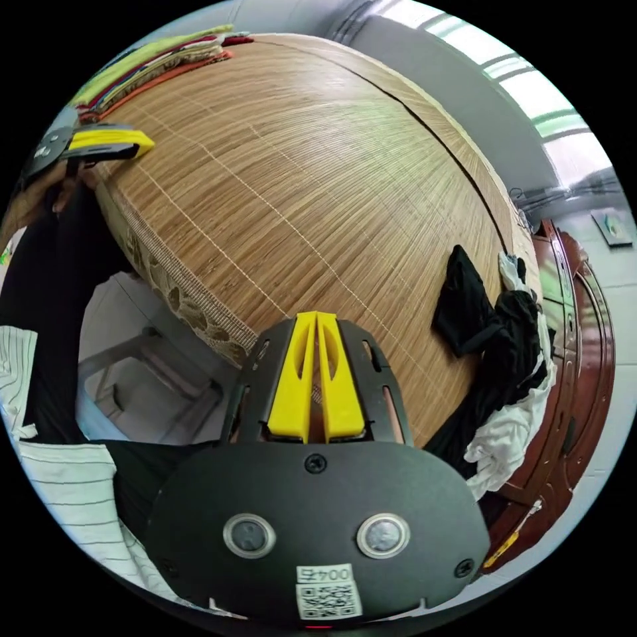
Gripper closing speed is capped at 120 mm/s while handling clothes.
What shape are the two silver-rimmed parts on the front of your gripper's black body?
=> Round
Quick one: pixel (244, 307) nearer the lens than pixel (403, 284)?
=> yep
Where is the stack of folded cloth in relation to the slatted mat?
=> The stack of folded cloth is on the mat, at its far left corner.
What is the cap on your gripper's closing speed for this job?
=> 120 mm/s
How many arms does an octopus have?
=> Eight arms
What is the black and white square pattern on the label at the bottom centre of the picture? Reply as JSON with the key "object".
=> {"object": "QR code"}
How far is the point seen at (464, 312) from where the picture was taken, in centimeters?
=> 24.4 cm
